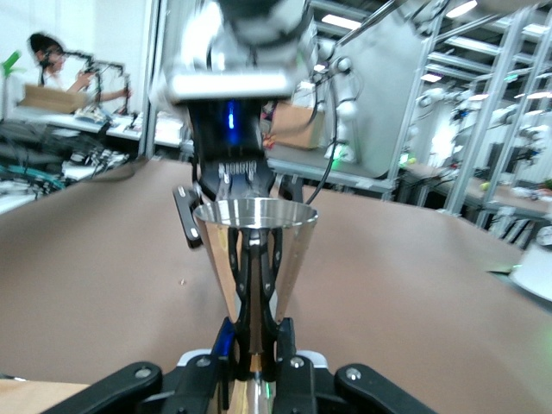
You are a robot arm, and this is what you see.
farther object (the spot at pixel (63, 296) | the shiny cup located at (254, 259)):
the spot at pixel (63, 296)
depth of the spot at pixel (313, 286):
0.504 m
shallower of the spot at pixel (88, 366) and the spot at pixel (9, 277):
the spot at pixel (88, 366)
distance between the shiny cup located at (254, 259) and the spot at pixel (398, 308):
0.443 m
